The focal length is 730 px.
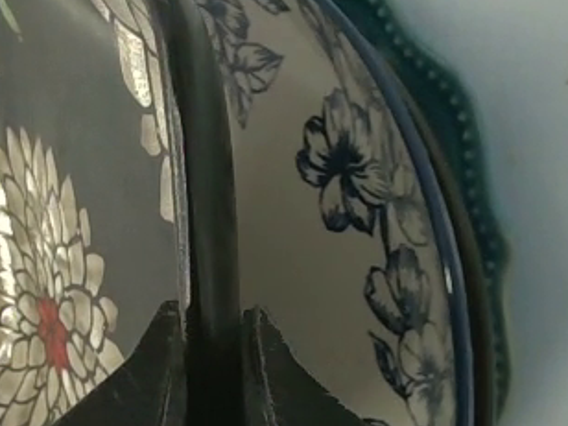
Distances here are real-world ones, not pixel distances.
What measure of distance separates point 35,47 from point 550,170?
140 millimetres

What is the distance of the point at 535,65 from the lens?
18.9cm

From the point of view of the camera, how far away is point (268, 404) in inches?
3.57

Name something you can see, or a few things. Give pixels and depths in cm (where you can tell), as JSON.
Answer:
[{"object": "blue-patterned plate", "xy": [345, 201], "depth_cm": 17.6}, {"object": "teal scalloped plate", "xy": [476, 211]}]

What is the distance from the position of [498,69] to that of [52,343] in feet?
0.562

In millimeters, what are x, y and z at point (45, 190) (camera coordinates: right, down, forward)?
(-75, -7, 222)

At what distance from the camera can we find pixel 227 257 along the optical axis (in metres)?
0.119

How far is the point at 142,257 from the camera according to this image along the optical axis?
0.179m

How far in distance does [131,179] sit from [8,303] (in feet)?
0.423

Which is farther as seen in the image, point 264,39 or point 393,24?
point 393,24

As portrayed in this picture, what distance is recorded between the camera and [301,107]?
0.583 feet

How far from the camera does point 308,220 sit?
0.575 feet

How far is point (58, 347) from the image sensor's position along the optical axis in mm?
247

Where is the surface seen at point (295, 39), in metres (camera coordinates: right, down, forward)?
(0.003, -0.043, 0.181)

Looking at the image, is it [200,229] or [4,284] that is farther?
[4,284]

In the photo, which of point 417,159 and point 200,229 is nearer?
point 200,229

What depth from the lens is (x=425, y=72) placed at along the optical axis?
207 millimetres
